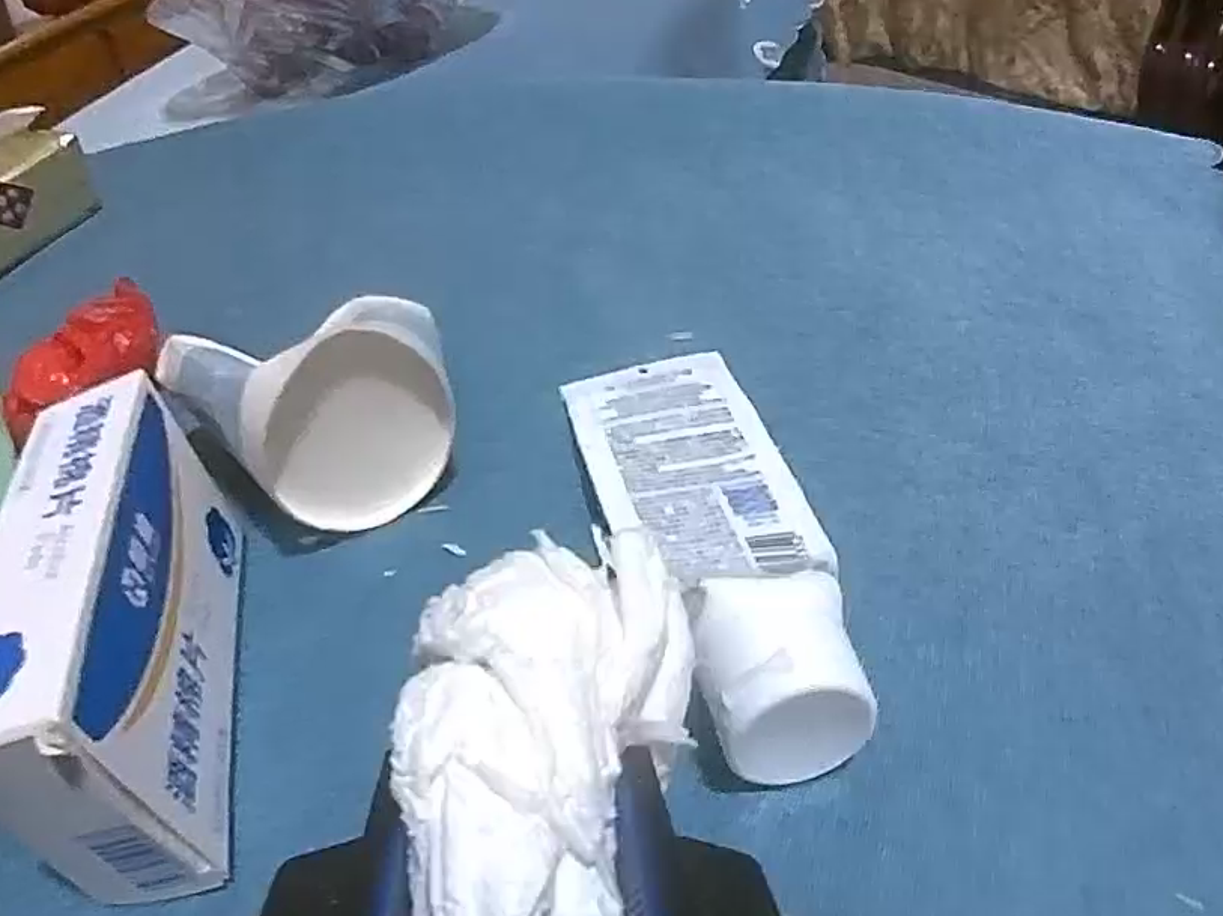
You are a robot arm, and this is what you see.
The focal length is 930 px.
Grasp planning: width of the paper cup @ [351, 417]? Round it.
6 cm.

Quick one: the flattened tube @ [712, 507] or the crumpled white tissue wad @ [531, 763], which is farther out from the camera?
The flattened tube.

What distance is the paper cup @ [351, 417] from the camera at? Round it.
21 cm.

